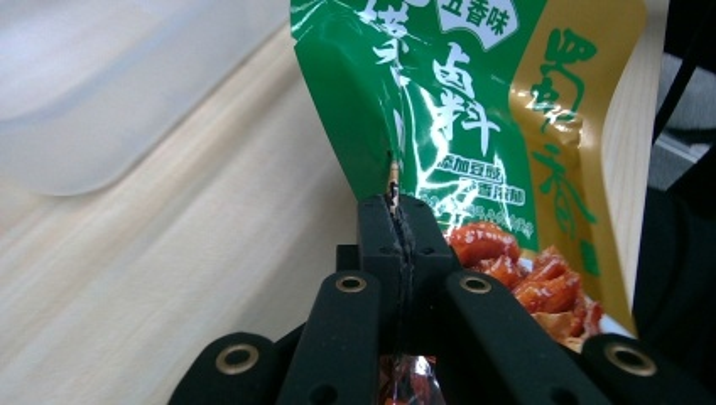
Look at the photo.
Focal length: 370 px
[request] How far is the packet @ (471, 127) located from the surface at (559, 147)? Roughly is fine. Tell me briefly.
[reply] 60 millimetres
[request] How far is the surface at (341, 189) located from the surface at (603, 235)? Roughly is fine. Tell me briefly.
[reply] 120 millimetres
[request] How far is the surface at (510, 16) located from the surface at (485, 149)? Roughly is fine. Tell me briefly.
[reply] 55 millimetres
[request] How far is the surface at (629, 253) located from the surface at (238, 71)? Roughly is fine. Tell me briefly.
[reply] 209 millimetres
[request] Camera distance of the packet @ (471, 127)? Roughly is fine. Tell me briefly.
[reply] Approximately 130 millimetres.
[request] Am I right that the surface at (629, 253) is closer to the camera than the surface at (510, 16), or not?
[reply] no
